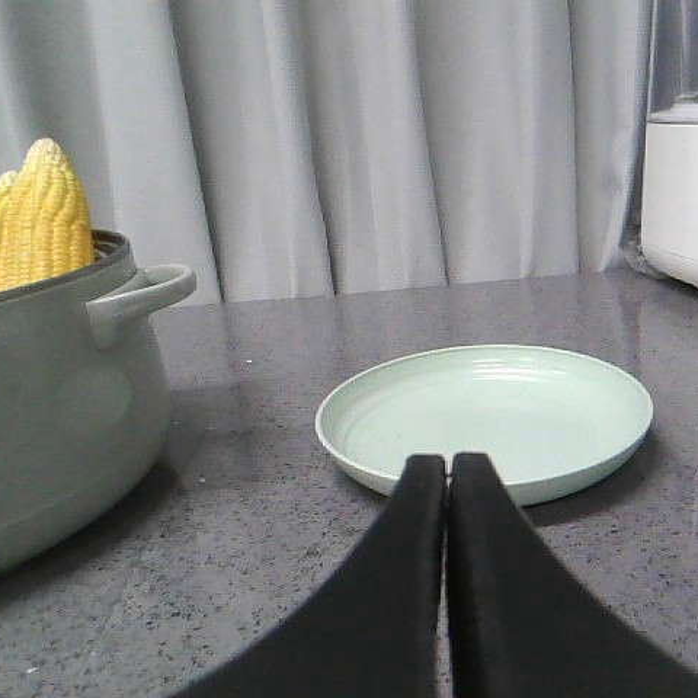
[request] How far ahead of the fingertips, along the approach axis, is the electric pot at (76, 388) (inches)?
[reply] 8.3 inches in the pointing direction.
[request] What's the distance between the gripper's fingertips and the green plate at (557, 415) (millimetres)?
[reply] The gap is 350 millimetres.
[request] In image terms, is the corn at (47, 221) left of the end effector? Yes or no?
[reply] yes
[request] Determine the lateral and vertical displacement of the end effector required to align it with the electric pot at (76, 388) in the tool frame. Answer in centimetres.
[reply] The gripper should go 17.4 centimetres to the left and 7.8 centimetres down.
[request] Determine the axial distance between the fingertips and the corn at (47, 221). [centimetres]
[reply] Around 30.2 centimetres forward.
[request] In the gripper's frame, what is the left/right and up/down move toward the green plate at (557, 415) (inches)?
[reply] The in-plane displacement from the gripper axis to the green plate at (557, 415) amounts to 2.8 inches to the right and 5.8 inches down.
